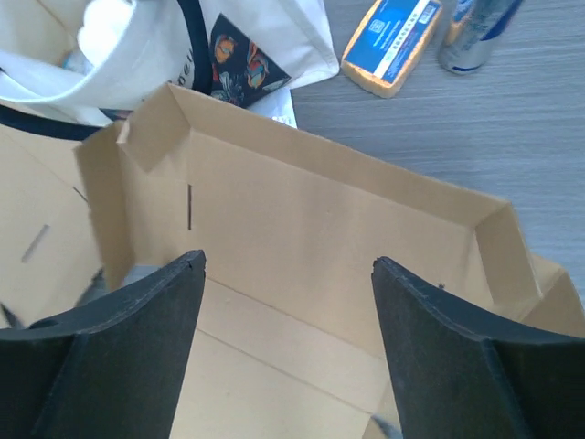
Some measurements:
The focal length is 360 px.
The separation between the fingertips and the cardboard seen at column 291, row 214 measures 17.8 cm.
